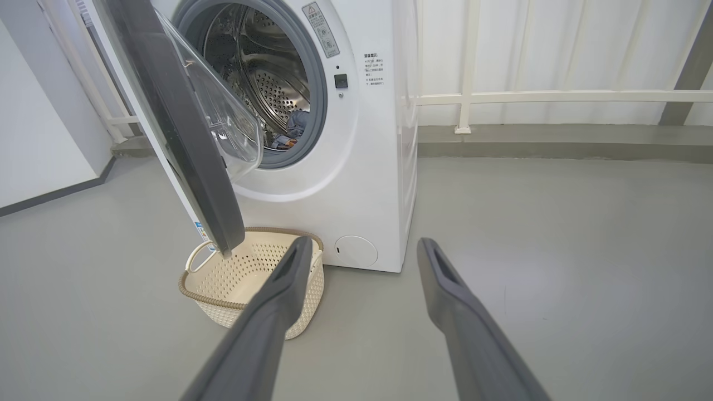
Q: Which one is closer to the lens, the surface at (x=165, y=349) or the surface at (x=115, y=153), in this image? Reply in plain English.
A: Should be the surface at (x=165, y=349).
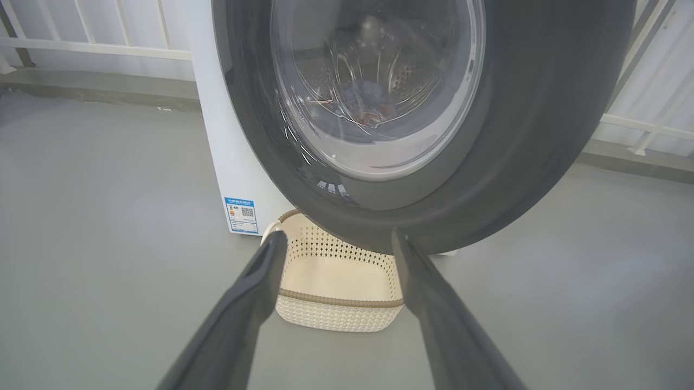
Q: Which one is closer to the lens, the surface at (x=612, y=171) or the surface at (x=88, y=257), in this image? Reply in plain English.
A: Should be the surface at (x=88, y=257).
